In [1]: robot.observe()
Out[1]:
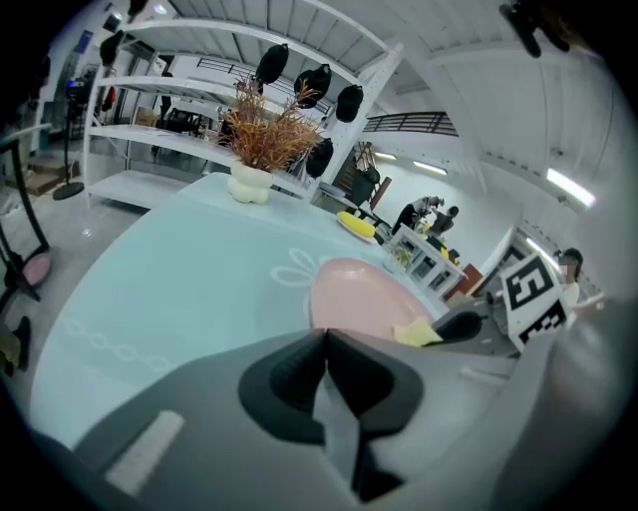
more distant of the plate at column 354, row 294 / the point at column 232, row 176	the point at column 232, row 176
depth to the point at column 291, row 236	0.295 meters
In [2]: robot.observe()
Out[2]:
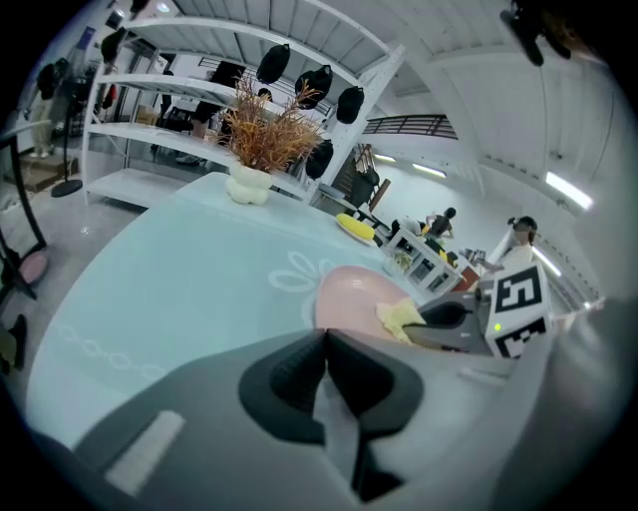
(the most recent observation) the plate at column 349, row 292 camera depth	0.236 meters
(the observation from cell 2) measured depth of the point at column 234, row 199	0.293 meters
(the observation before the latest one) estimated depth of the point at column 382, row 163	5.027 meters
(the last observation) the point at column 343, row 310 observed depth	0.200 meters
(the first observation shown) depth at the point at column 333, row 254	0.326 meters
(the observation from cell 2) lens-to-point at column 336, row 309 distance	0.194 meters
